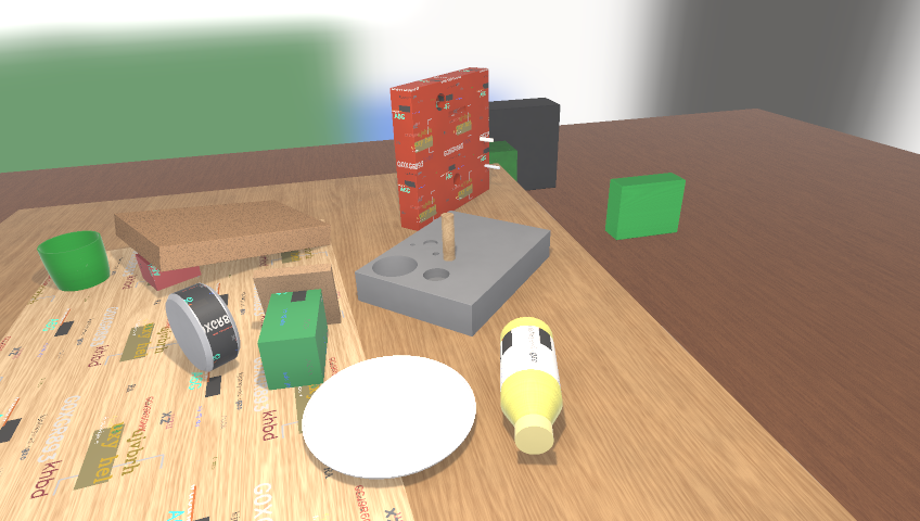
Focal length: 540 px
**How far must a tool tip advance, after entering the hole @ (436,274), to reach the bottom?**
1.2 cm

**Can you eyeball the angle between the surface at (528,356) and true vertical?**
87°

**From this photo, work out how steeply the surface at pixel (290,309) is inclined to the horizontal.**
0°

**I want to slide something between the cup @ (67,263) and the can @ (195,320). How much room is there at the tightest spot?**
23.2 cm

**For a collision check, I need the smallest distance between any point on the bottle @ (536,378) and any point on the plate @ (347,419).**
2.3 cm

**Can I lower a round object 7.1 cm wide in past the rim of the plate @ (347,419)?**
Yes

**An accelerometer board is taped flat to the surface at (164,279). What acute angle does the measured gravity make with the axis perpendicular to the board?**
90°

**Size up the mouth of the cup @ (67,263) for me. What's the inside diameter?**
6.6 cm

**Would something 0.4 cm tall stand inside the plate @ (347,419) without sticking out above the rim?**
Yes

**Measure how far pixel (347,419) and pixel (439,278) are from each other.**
22.4 cm

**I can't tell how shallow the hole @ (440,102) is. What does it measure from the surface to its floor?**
1.3 cm

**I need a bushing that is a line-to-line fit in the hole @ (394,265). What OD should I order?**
5.5 cm

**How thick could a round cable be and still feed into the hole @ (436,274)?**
3.1 cm

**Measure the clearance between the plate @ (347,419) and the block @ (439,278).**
6.8 cm

